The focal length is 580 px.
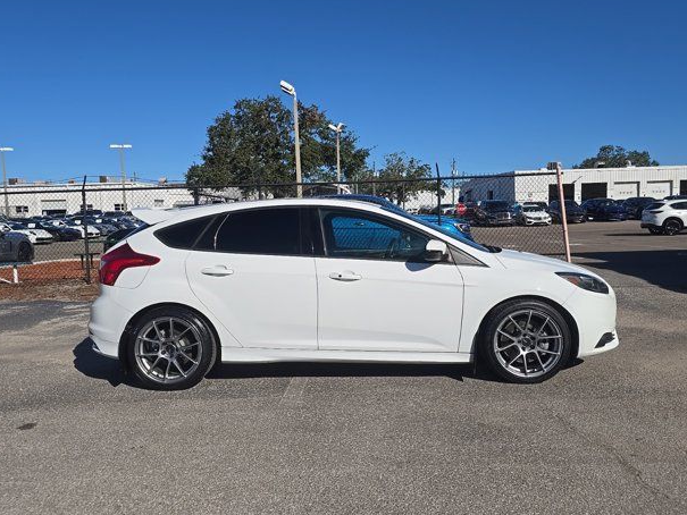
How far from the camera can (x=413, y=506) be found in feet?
10.0

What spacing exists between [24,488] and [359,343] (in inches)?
101

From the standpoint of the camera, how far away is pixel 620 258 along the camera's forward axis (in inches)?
571

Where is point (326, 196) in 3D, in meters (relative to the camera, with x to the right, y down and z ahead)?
(-0.16, -0.58, 5.54)

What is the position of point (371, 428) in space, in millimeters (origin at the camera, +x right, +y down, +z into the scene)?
(201, 1209, 4078)

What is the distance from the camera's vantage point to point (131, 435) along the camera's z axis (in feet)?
13.4

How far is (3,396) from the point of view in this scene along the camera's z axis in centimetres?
504

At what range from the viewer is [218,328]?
495 centimetres

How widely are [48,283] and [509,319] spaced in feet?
34.9

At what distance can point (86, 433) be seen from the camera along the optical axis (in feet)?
13.6

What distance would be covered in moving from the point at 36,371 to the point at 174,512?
3450mm

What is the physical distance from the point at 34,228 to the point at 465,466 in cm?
3680

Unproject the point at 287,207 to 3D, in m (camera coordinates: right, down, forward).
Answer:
(-0.49, -0.45, 5.15)

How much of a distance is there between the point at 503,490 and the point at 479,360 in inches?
72.4

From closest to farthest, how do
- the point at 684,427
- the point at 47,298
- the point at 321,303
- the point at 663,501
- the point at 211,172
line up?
the point at 663,501
the point at 684,427
the point at 321,303
the point at 47,298
the point at 211,172

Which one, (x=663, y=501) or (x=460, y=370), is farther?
(x=460, y=370)

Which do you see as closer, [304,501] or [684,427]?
[304,501]

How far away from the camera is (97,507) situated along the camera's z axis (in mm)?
3128

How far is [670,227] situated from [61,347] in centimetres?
2466

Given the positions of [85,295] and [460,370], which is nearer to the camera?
[460,370]

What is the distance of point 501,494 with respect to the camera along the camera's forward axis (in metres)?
3.15

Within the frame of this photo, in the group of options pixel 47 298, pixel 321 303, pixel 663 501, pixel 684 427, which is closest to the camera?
pixel 663 501

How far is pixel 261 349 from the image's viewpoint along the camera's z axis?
4957 mm
